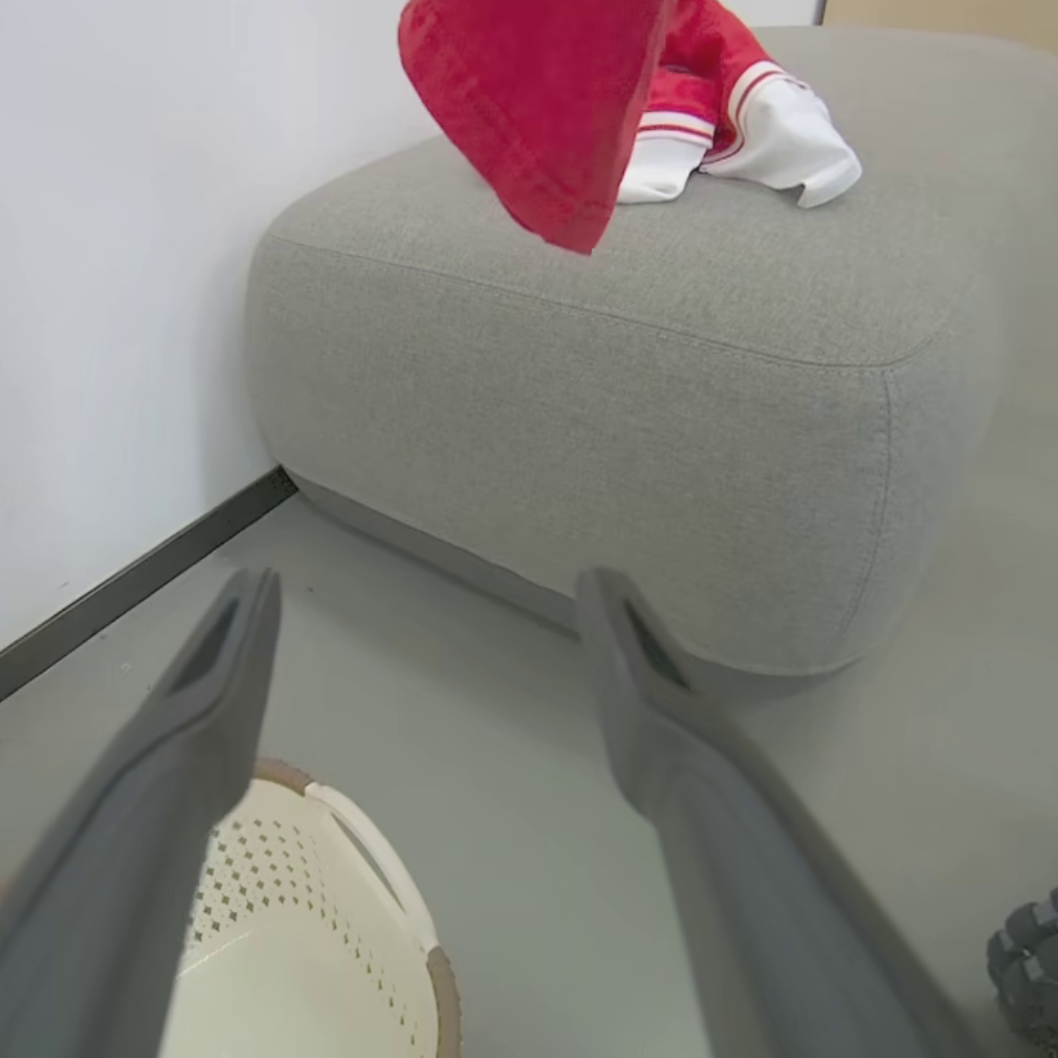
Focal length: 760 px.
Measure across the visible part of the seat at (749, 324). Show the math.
Real size ≈ 50.4 cm
Endpoints: (295, 204), (999, 390)
Size in pixels = √((999 − 295)² + (390 − 204)²) = 728 px
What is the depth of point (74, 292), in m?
0.568
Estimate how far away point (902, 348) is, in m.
0.393
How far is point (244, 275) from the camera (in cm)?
68.1
